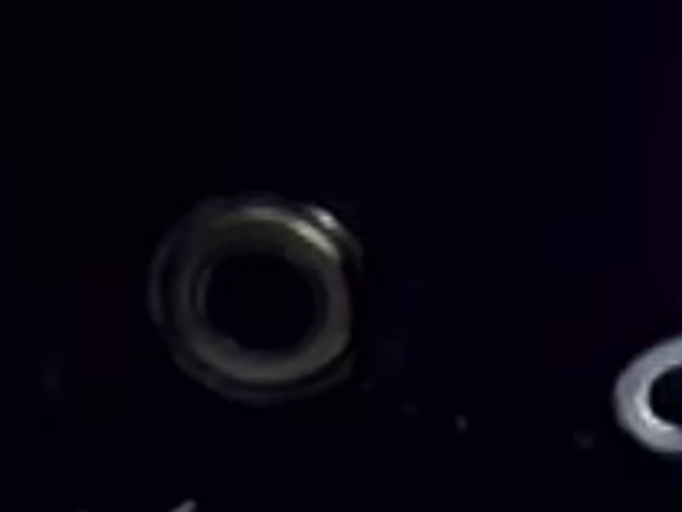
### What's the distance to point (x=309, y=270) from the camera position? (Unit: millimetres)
around 184 mm

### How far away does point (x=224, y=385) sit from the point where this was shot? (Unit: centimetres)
around 18.9 cm

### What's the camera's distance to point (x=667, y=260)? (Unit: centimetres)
around 19.4 cm

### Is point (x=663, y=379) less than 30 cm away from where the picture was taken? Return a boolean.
true

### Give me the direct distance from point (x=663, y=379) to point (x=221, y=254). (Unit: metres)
around 0.077 m

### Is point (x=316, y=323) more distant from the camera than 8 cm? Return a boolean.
true

